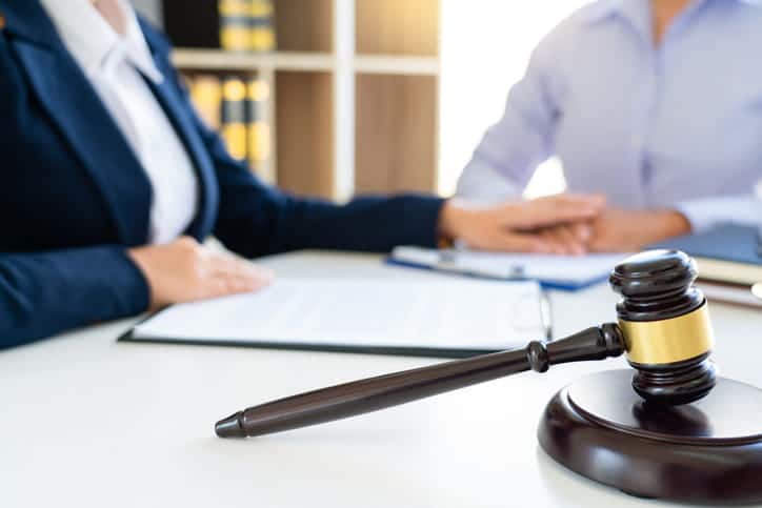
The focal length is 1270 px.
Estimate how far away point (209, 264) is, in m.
0.96
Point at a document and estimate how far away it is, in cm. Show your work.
Pixel: (363, 316)
Edge pixels: (126, 338), (543, 316)
Size in pixels = sqrt((543 - 126)**2 + (338 - 316)**2) = 418 px
Actual size ~ 28.9 cm
Depth = focal length * actual size / size in pixels = 1270 * 28.9 / 418 = 87.8 cm
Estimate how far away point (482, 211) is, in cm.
114.4
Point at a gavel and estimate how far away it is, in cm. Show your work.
Pixel: (636, 334)
Edge pixels: (215, 427), (707, 318)
Size in pixels = sqrt((707 - 215)**2 + (427 - 318)**2) = 504 px
Actual size ~ 25.9 cm
Depth = focal length * actual size / size in pixels = 1270 * 25.9 / 504 = 65.3 cm
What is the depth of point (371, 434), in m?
0.70
